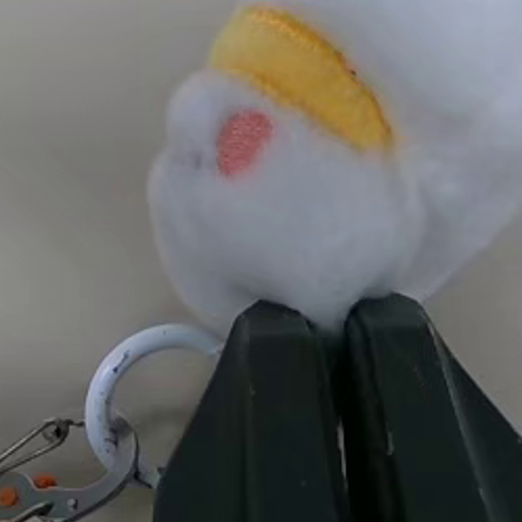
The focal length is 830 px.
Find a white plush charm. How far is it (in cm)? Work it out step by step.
Position in the image: (386, 101)
Edges: (237, 4), (485, 245)
Size in pixels = sqrt((485 - 237)^2 + (245 - 4)^2) = 346 px
True size: about 4.0 cm
Distance = focal length * true size / size in pixels = 830 * 4.0 / 346 = 9.6 cm
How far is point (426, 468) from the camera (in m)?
0.06
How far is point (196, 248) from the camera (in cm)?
9.3
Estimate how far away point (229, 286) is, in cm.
9.1
